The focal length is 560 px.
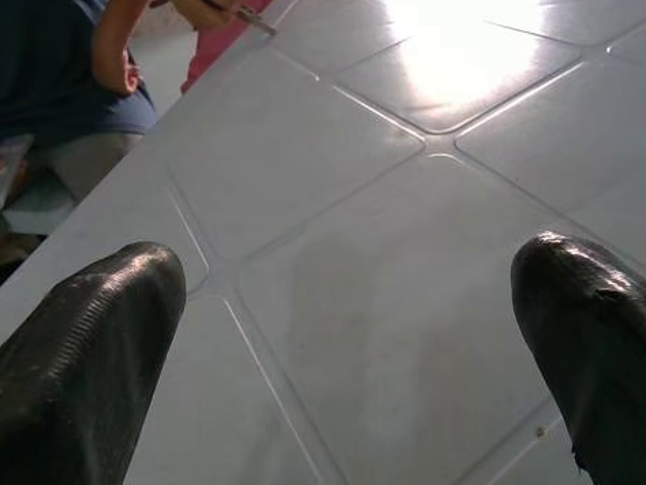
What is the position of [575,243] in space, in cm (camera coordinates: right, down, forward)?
(4.1, 0.0, 9.1)

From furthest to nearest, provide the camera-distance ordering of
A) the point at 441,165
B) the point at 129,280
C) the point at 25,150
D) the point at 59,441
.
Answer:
the point at 25,150 → the point at 441,165 → the point at 129,280 → the point at 59,441

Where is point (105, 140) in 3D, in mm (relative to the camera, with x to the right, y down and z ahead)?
(-353, -167, 898)

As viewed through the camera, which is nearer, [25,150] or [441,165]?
[441,165]

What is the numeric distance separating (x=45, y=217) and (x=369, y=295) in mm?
872

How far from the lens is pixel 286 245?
0.21 m

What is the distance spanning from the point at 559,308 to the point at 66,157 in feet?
3.09

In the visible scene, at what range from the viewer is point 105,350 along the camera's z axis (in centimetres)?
7.0

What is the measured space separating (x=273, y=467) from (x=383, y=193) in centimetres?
11.4

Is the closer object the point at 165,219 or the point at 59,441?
the point at 59,441

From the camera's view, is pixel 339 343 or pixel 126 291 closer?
pixel 126 291

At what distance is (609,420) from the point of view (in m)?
0.07

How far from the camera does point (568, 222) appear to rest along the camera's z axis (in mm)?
172

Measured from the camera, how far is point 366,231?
20.1 cm

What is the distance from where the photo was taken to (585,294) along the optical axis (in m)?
0.08

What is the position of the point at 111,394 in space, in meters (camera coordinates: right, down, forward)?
(-0.027, 0.019, 0.070)

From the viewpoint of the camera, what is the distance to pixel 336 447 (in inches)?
5.51

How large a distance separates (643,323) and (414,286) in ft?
0.34

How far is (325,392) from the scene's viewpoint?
15.3 centimetres

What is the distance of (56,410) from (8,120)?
1.00m

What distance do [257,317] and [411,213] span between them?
6.6 centimetres

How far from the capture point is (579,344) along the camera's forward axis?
80 mm

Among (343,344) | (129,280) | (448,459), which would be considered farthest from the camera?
(343,344)
